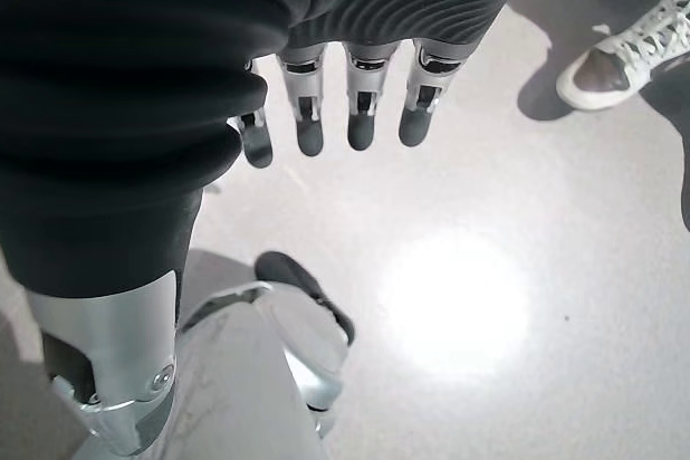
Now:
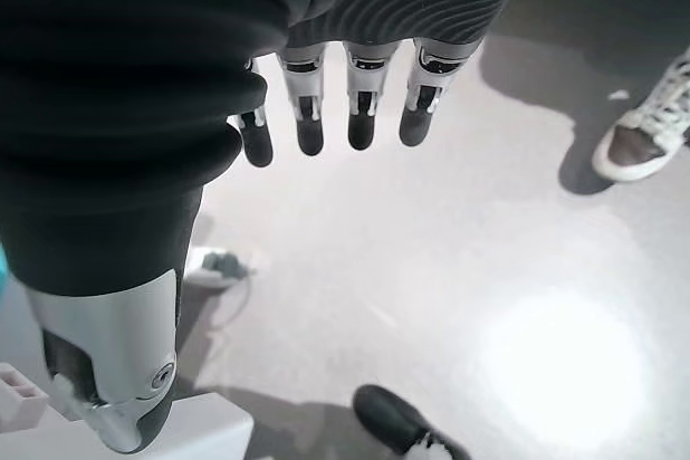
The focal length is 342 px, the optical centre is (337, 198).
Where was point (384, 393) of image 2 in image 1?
[288, 261]
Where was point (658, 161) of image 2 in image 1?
[619, 93]
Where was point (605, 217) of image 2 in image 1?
[545, 144]
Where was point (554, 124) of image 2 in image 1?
[532, 40]
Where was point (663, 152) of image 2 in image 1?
[627, 85]
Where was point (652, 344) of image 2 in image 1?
[543, 264]
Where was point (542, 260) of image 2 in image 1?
[474, 171]
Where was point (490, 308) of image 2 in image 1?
[412, 205]
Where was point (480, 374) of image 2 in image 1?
[384, 260]
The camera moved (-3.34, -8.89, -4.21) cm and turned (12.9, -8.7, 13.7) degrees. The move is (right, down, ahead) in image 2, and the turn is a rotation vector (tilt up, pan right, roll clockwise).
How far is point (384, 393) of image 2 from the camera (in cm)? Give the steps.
Match in image 1: (288, 261)
Lens distortion: small
Without the rotation = (288, 261) rotated by (-12.9, 8.7, -13.7) degrees = (365, 349)
Shift in y = 349 − 393 = -44 px
Pixels from centre = 349 − 198 = 151 px
Depth = (focal length × move down − pixels from centre × move ahead) / shift = (342 × (-8.89) − 151 × (-4.21)) / (-44) = (-3040.38 − (-635.71)) / (-44) = -2404.67 / (-44) = 54.7 cm
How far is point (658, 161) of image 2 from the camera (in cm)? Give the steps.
Match in image 1: (619, 93)
Lens distortion: small
Without the rotation = (619, 93) rotated by (-12.9, 8.7, -13.7) degrees = (666, 90)
Shift in y = 90 − 161 = -71 px
Pixels from centre = 90 − 198 = -108 px
Depth = (focal length × move down − pixels from centre × move ahead) / shift = (342 × (-8.89) − (-108) × (-4.21)) / (-71) = (-3040.38 − 454.68) / (-71) = -3495.06 / (-71) = 49.2 cm
